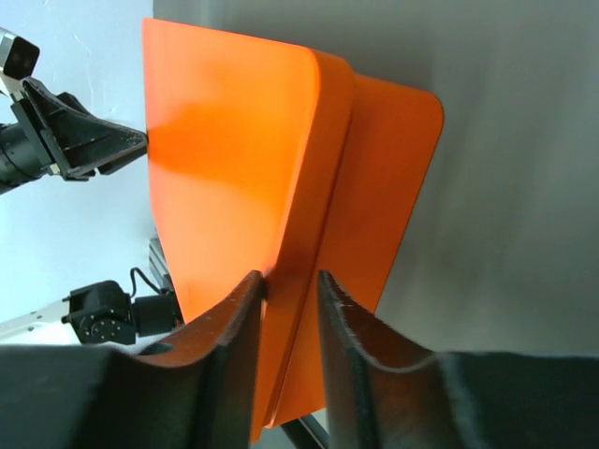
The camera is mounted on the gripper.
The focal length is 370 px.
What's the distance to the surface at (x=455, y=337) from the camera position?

Somewhere near 0.158 m.

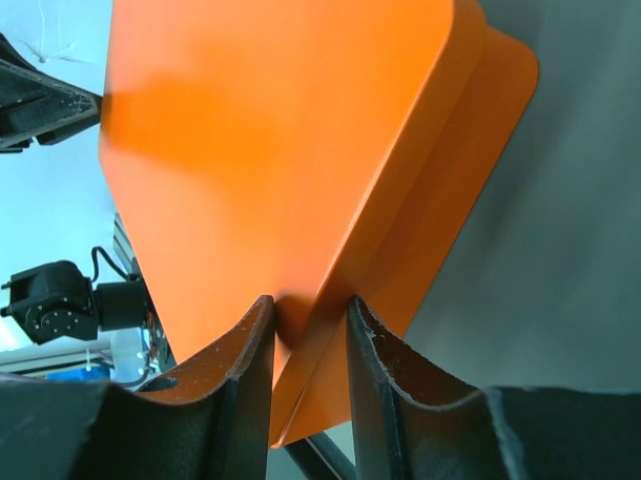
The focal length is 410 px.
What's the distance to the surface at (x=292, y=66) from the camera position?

Somewhere near 0.138 m.

